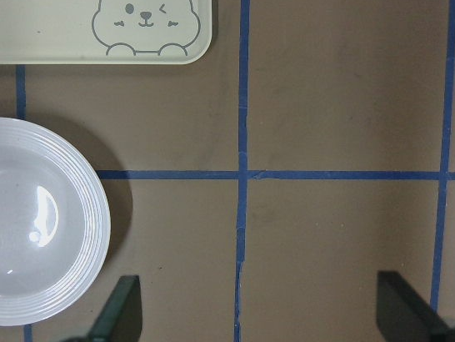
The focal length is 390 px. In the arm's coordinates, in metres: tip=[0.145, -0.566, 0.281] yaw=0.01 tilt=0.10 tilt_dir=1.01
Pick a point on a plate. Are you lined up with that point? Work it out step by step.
Plate: at (36, 223)
Where the gripper would land: (226, 185)
Error right in the picture ≈ -0.212 m
Error up in the picture ≈ -0.034 m
Picture right, in the arm's axes = (cos(yaw), sin(yaw)) = (cos(0.01), sin(0.01)) = (1.000, 0.010)
Picture up, in the arm's axes = (-sin(yaw), cos(yaw)) = (-0.010, 1.000)
Move = error right · picture right + error up · picture up = -0.212 · (1.000, 0.010) + (-0.034) · (-0.010, 1.000) = (-0.212, -0.036) m
Goal = tip + move = (0.145, -0.566) + (-0.212, -0.036) = (-0.067, -0.602) m
Distance to move = √((-0.212)² + (-0.036)²) = 0.215 m
Lined up (within 0.02 m)? 0.215 ≥ 0.02, so no
